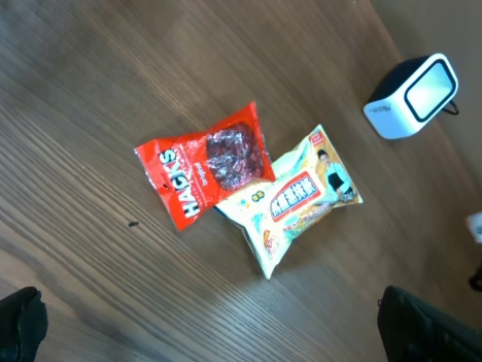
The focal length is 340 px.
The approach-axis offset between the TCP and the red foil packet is thirty-one centimetres.
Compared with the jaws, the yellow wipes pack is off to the right.
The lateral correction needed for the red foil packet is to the left.
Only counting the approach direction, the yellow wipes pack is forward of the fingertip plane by thirty-four centimetres.
